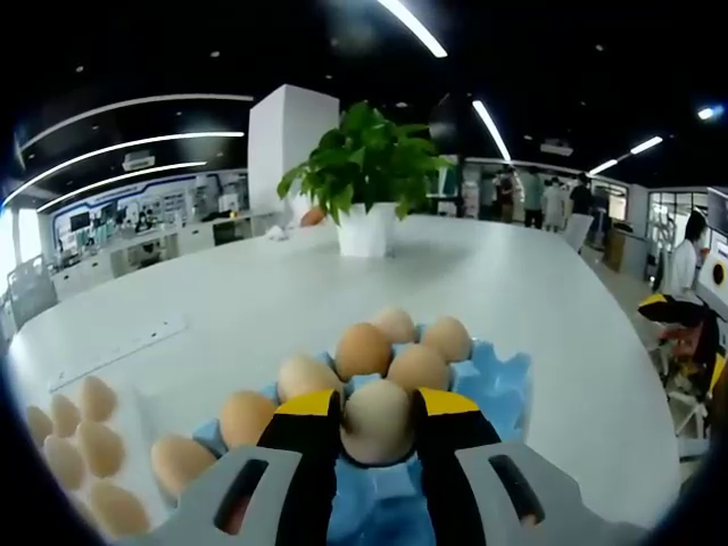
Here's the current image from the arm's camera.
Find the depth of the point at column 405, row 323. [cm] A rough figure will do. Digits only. 20
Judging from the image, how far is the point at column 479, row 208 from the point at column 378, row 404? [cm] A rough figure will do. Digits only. 670
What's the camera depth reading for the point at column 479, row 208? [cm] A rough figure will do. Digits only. 584
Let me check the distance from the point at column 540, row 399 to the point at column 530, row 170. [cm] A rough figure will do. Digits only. 661
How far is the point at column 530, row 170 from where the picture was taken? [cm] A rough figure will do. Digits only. 469
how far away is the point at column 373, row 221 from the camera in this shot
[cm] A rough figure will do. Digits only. 53
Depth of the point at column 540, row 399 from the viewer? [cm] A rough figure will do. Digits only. 15
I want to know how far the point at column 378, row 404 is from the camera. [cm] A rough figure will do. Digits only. 11
